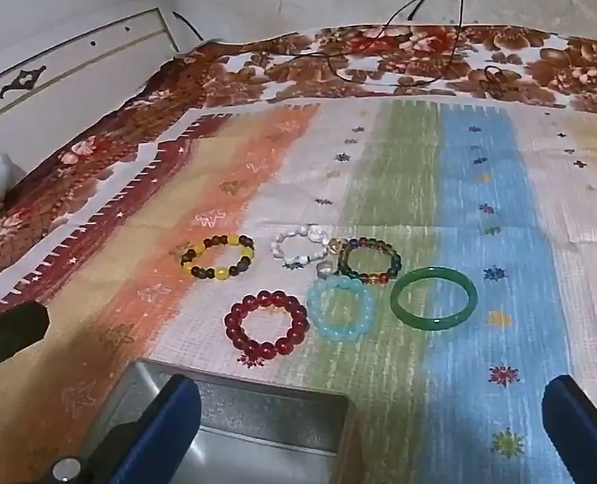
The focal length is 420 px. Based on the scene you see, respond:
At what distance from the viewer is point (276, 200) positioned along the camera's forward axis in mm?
522

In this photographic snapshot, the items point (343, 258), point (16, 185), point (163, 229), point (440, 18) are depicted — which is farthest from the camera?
point (440, 18)

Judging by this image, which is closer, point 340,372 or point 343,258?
point 340,372

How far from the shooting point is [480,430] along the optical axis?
0.233 meters

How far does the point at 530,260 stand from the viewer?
0.356 metres

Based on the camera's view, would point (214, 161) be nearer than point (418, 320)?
No

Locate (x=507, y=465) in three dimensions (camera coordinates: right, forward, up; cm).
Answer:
(12.2, 20.6, -13.6)

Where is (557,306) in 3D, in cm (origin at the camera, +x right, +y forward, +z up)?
(21.7, 30.6, -5.3)

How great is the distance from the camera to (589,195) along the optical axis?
423mm

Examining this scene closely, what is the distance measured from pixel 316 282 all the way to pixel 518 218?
0.231m

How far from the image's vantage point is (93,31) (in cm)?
100.1

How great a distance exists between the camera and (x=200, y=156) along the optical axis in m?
0.682

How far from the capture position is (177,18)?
126.0cm

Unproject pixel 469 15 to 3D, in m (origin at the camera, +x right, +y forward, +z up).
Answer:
(0.432, 0.960, 0.625)

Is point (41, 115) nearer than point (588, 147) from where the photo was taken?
No

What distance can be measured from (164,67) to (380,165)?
900 millimetres

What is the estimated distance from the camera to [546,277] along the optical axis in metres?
0.335

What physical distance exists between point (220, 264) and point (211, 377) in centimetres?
20.8

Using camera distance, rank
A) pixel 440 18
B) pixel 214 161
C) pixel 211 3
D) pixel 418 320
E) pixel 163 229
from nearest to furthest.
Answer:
pixel 418 320, pixel 163 229, pixel 214 161, pixel 440 18, pixel 211 3

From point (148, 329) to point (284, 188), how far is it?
26.1 cm

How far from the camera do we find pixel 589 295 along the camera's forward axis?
0.999 ft

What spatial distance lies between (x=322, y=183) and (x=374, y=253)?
162mm

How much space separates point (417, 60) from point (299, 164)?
53.7 centimetres
